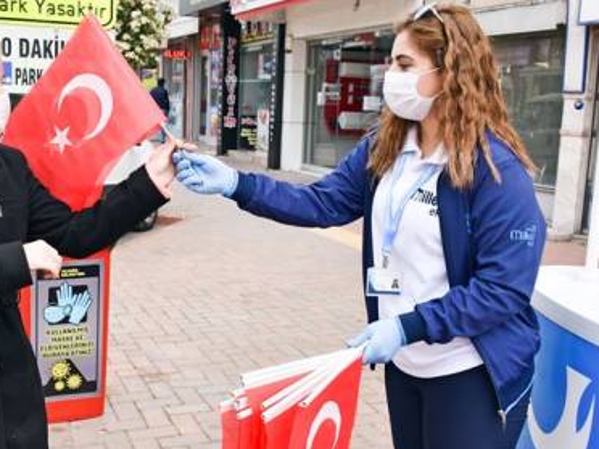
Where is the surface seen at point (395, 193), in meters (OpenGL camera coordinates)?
(0.27, 0.09, -2.43)

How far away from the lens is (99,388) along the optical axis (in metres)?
4.50

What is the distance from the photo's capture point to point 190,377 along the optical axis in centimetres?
523

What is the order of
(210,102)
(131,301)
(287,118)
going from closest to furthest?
(131,301), (287,118), (210,102)

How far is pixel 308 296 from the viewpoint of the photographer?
24.4 ft

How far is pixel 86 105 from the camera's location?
2886 millimetres

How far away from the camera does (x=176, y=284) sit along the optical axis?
25.4ft

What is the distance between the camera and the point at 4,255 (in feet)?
6.49

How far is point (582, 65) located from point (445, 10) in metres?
7.72

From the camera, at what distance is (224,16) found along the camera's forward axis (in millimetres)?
20176

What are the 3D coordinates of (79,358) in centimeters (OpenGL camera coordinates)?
(-117, -71, -444)

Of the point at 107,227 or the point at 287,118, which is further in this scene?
the point at 287,118

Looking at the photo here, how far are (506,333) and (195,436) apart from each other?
7.91 feet

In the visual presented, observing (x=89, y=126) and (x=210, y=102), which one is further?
(x=210, y=102)

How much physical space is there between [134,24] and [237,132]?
9.20m

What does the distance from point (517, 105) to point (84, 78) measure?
8865 mm

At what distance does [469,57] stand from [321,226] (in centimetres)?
74

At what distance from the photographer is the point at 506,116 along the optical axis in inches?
95.3

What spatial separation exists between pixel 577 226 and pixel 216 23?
13.9 m

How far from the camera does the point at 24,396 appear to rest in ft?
7.27

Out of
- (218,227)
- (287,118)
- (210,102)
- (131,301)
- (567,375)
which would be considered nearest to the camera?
(567,375)

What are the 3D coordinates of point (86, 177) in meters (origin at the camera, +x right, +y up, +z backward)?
(-0.73, 0.16, -2.88)

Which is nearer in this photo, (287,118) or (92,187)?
(92,187)
